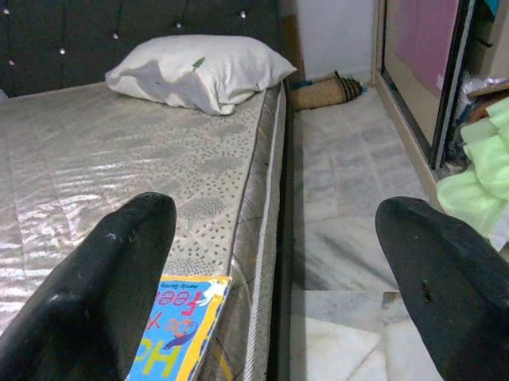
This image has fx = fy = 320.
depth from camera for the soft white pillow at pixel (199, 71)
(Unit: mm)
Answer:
933 mm
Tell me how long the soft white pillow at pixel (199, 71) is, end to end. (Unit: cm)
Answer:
67.6 cm
